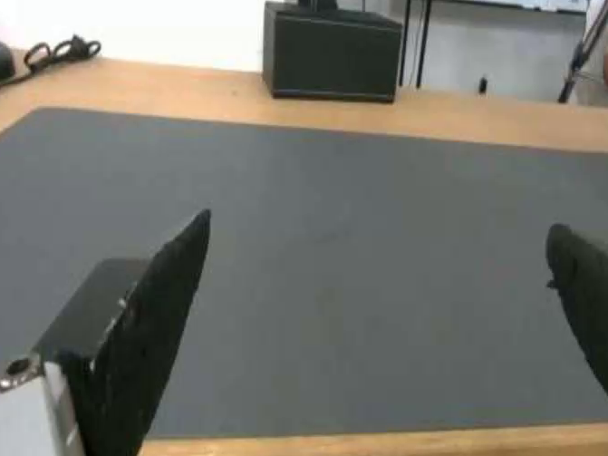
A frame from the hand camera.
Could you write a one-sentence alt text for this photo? A robot gripper's two dark fingers frame a wooden table with a large dark grey covering and a black box at the back.
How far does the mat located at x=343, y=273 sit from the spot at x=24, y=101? 0.463 m
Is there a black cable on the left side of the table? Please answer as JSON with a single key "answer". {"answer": "yes"}
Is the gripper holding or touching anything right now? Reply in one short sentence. No, there is nothing between the gripper's fingers.
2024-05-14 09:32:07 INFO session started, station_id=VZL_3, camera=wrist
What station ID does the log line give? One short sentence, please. The station ID in the log line is VZL_3.
